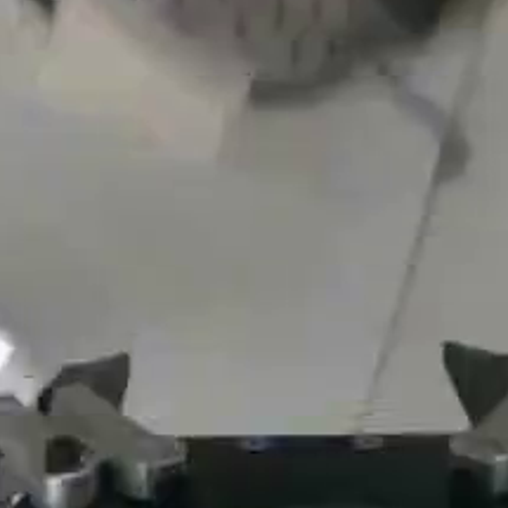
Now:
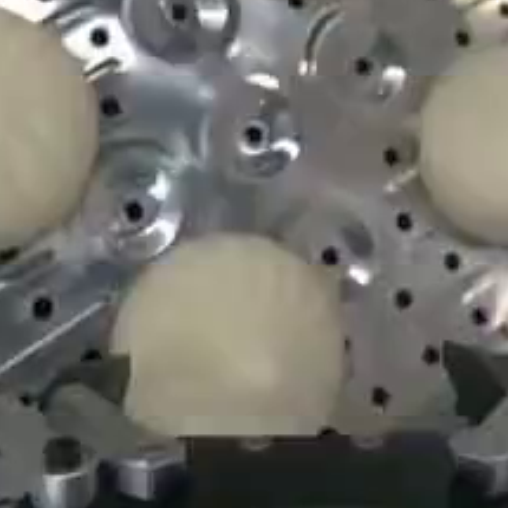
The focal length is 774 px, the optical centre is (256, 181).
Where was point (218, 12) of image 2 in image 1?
out of view
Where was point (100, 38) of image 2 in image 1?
out of view
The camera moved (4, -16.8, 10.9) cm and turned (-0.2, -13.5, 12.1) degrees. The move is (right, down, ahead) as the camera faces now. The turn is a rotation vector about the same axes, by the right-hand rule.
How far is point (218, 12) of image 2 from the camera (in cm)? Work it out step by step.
In image 1: out of view, so can't triangulate
Depth by eye: about 27.9 cm
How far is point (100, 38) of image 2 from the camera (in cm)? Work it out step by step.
In image 1: out of view, so can't triangulate
Depth by eye: about 26.8 cm
